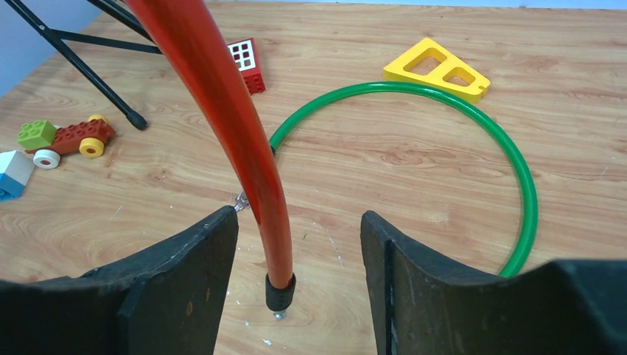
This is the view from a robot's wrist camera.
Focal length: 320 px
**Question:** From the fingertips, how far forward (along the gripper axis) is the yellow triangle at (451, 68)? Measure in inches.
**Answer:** 11.7

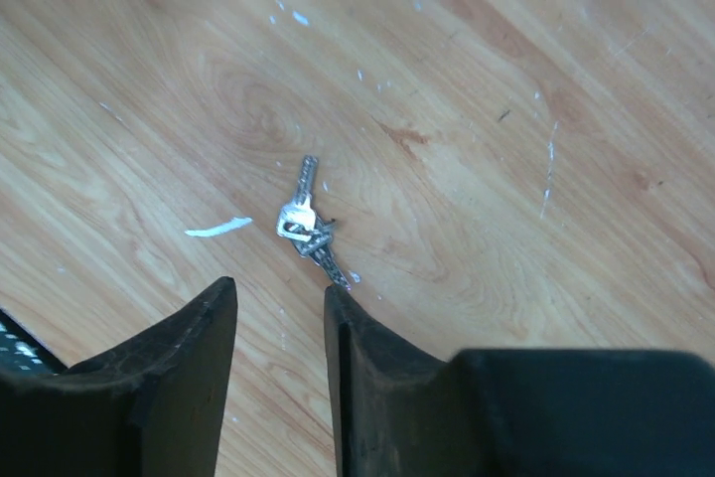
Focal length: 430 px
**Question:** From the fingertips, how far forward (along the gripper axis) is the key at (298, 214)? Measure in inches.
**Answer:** 2.2

